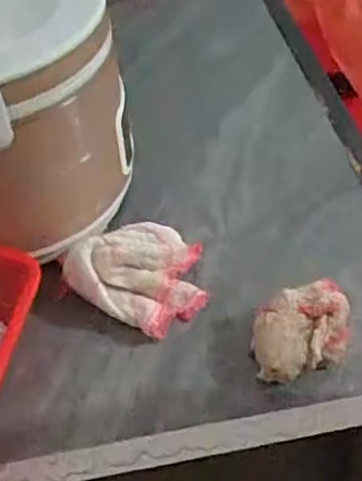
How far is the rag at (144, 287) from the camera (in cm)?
57.1
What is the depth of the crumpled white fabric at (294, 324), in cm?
52.7
